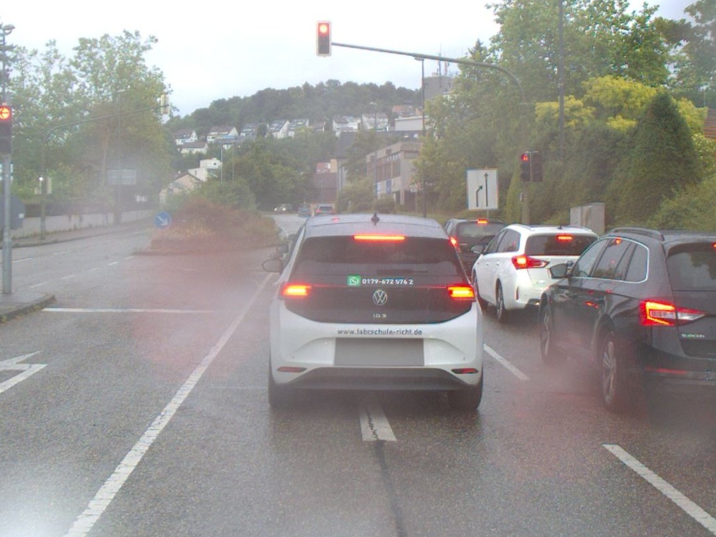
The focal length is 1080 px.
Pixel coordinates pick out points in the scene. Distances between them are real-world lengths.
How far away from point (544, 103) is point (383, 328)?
45984 mm

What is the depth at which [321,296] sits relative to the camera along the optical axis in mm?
8433

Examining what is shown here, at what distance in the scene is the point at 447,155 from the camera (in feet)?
198

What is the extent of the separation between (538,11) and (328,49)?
26648 millimetres

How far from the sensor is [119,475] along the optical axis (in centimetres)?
646

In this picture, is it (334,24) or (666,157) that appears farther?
(334,24)

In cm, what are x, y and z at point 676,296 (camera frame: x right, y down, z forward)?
(242, 21, 822)

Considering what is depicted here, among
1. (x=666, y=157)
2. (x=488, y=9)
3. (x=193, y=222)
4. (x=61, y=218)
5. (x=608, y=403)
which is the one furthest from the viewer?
(x=61, y=218)

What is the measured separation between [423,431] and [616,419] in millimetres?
1614

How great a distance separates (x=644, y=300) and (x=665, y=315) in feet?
0.71

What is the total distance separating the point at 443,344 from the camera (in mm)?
8358

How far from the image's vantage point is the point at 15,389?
31.9 feet

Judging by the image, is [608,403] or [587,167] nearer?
[608,403]

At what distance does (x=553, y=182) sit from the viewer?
114ft

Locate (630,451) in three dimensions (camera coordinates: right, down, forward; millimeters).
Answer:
(1879, 1202, 7513)

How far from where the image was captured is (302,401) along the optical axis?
8.40 m

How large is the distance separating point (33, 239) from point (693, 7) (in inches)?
1717

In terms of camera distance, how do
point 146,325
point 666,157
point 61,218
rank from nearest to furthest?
point 146,325, point 666,157, point 61,218

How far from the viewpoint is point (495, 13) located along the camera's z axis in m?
59.9

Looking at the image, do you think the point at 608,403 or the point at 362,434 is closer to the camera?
the point at 362,434

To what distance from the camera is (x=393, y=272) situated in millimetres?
8362

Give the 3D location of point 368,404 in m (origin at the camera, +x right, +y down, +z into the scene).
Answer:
(0.08, 1.00, 8.41)

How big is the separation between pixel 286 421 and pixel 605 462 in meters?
2.45
